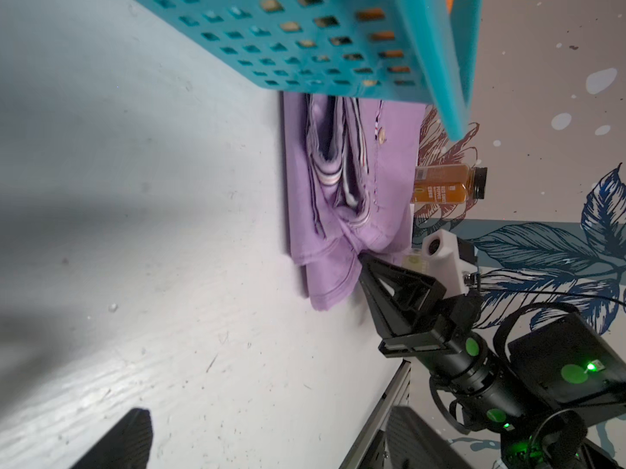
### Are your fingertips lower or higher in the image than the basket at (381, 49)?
Lower.

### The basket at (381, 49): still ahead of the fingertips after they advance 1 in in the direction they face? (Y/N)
Y

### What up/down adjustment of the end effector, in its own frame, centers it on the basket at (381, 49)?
10.2 cm up.

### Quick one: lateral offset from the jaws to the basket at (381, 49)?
3.7 cm right.

